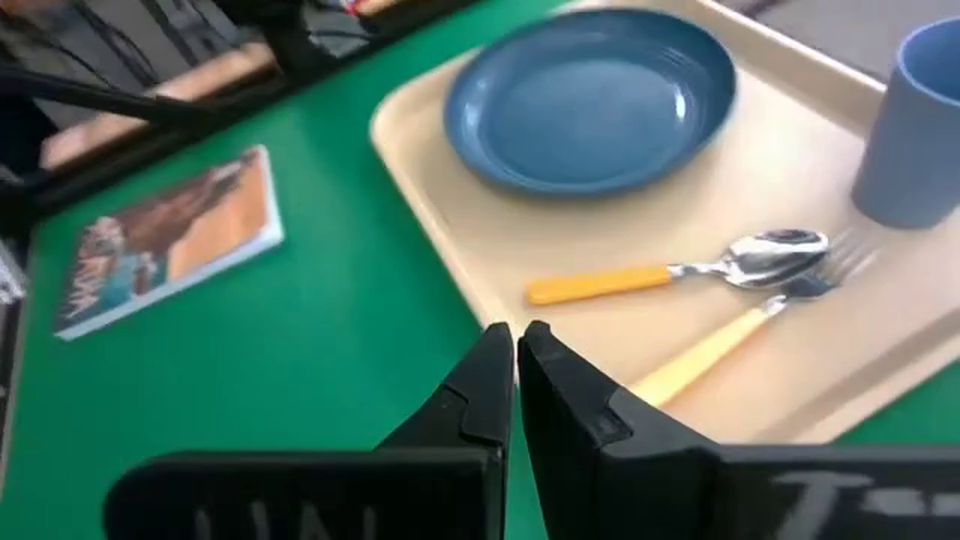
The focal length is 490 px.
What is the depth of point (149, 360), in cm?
41.0
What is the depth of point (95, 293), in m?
0.465
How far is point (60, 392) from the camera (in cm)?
41.4
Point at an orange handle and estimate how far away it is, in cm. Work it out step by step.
Position in the image: (555, 290)
Opposite edges: (525, 294), (669, 274)
Span in pixels = √((669 − 525)² + (294 − 274)²) = 145 px
Actual span ≈ 10.0 cm
Distance = focal length × actual span ÷ span in pixels = 490 × 10.0 ÷ 145 = 33.8 cm
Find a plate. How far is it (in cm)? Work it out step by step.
Position in the image: (588, 104)
Opposite edges: (446, 102), (731, 102)
Span in pixels = 731 − 446 = 285 px
Actual span ≈ 24.3 cm
Distance = focal length × actual span ÷ span in pixels = 490 × 24.3 ÷ 285 = 41.8 cm
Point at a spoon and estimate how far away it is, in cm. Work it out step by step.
Position in the image: (768, 257)
Opposite edges: (555, 304), (828, 246)
Span in pixels = √((828 − 555)² + (304 − 246)²) = 279 px
Actual span ≈ 18.6 cm
Distance = focal length × actual span ÷ span in pixels = 490 × 18.6 ÷ 279 = 32.7 cm
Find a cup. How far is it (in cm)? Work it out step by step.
Position in the image: (908, 174)
Opposite edges: (905, 39), (905, 227)
Span in pixels = 227 − 39 = 188 px
Actual span ≈ 11.8 cm
Distance = focal length × actual span ÷ span in pixels = 490 × 11.8 ÷ 188 = 30.8 cm
